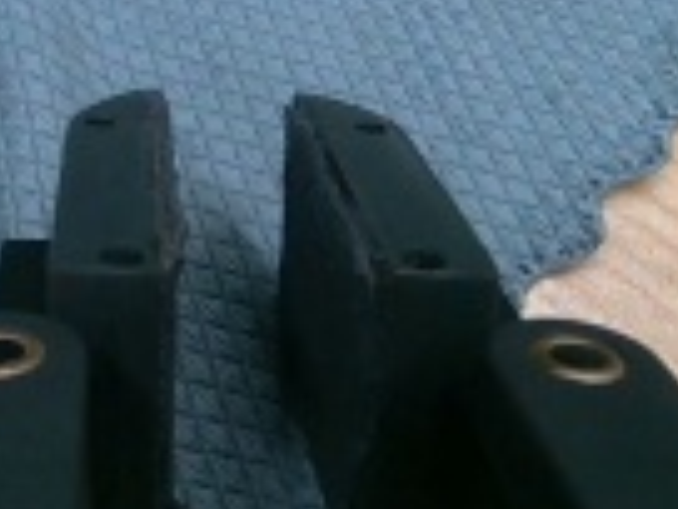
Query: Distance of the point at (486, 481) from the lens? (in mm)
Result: ~73 millimeters
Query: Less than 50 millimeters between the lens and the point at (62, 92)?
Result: nope
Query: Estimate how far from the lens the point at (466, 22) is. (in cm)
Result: ~13.3 centimeters
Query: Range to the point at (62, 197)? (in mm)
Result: ~79 millimeters
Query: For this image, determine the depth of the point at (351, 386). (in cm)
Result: ~7.8 centimeters
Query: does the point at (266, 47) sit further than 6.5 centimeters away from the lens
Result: yep
